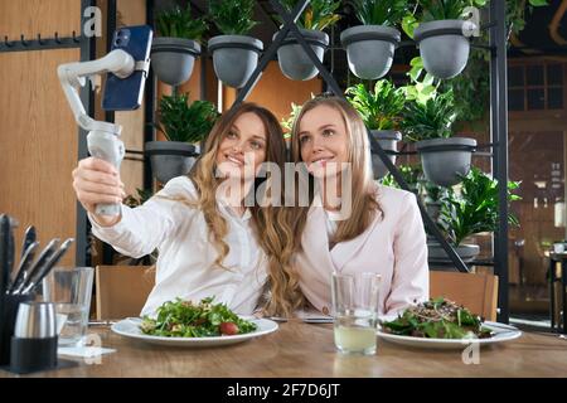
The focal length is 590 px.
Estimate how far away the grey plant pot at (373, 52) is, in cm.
231.6
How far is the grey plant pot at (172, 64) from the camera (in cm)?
251.6
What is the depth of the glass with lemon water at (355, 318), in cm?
104.0
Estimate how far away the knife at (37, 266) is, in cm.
93.5
